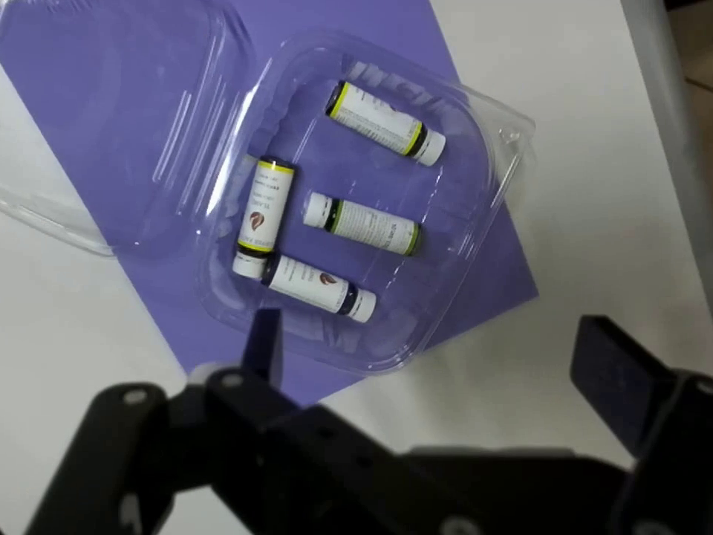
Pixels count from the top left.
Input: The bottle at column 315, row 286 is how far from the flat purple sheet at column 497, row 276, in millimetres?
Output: 139 mm
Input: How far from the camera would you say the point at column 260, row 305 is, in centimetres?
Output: 38.5 cm
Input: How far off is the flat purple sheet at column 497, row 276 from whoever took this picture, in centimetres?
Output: 40.7 cm
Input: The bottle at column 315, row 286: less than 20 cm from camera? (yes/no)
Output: no
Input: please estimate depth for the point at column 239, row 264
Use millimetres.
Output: 358 mm
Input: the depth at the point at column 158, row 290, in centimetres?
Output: 37.6 cm
